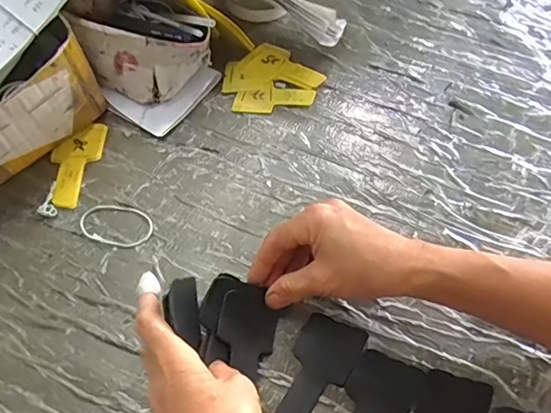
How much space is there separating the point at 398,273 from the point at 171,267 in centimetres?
19.0

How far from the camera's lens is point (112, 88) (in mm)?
495

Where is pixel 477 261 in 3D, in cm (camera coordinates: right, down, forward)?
(13.2, 3.6, 31.9)

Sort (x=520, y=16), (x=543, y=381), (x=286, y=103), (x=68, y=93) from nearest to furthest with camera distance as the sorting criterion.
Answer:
(x=543, y=381)
(x=68, y=93)
(x=286, y=103)
(x=520, y=16)

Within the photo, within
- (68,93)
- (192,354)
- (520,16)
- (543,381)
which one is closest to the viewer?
(192,354)

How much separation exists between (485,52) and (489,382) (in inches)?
13.59

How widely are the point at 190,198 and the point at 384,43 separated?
10.73 inches

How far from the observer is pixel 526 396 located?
0.355 meters

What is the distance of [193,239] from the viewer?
1.397 ft

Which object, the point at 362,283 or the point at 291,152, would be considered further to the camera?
the point at 291,152

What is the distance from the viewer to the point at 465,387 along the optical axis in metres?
0.356

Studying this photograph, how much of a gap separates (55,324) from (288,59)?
0.340 meters

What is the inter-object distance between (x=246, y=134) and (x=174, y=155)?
7.2 cm

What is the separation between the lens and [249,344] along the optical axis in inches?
14.59

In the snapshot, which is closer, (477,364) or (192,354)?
(192,354)

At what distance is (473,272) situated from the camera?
0.317 meters

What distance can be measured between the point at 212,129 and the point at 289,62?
11.4cm

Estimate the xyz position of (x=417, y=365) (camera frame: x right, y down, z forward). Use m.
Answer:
(0.105, 0.117, 0.364)

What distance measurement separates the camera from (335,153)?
46.4 cm

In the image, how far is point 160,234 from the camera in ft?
1.403

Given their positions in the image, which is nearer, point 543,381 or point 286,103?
point 543,381

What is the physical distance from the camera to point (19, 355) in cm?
37.7

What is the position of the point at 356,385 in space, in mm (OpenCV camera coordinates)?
(59, 132, 362)
